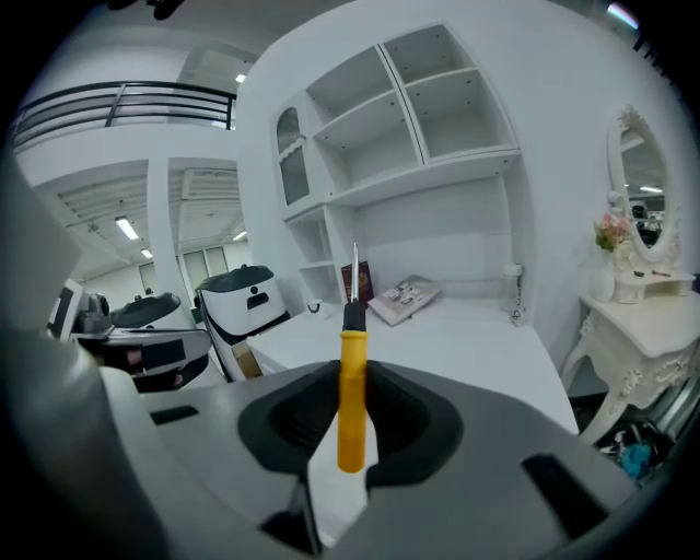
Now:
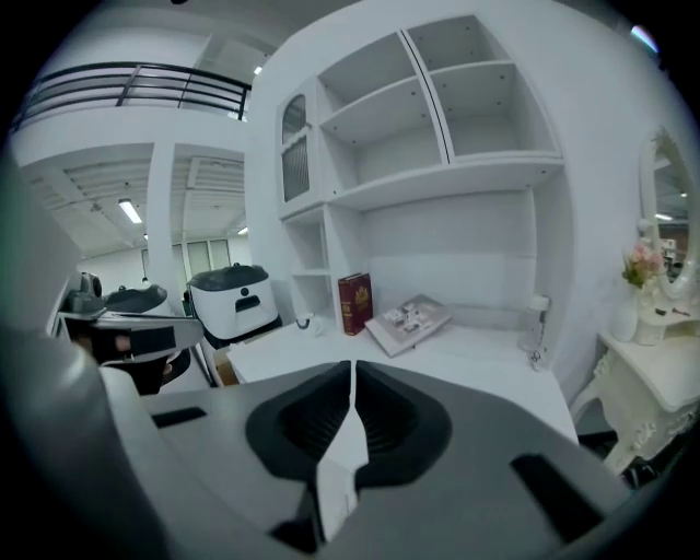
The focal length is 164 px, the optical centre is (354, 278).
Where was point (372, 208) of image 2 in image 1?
[364, 204]
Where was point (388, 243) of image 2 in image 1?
[381, 233]
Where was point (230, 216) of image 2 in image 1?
[224, 223]
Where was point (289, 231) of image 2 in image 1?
[292, 230]
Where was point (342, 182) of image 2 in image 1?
[337, 183]
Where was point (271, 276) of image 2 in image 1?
[276, 274]
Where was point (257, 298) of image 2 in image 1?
[266, 294]
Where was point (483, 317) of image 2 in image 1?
[469, 289]
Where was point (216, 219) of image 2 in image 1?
[210, 227]
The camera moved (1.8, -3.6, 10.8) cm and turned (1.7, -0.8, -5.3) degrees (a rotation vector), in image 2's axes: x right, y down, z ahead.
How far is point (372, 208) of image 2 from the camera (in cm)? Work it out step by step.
In image 1: (364, 204)
Lens distortion: small
With the camera's turn undone = (364, 204) rotated by (-1.7, 0.8, 5.3) degrees = (373, 211)
Shift in y = 211 − 208 = 3 px, too small to triangulate
Estimated depth ≈ 70.4 cm
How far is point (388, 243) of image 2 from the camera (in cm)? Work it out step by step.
In image 1: (381, 233)
Lens distortion: small
With the camera's turn undone = (381, 233) rotated by (-1.7, 0.8, 5.3) degrees = (387, 241)
Shift in y = 241 − 243 = -2 px, too small to triangulate
Estimated depth ≈ 72.1 cm
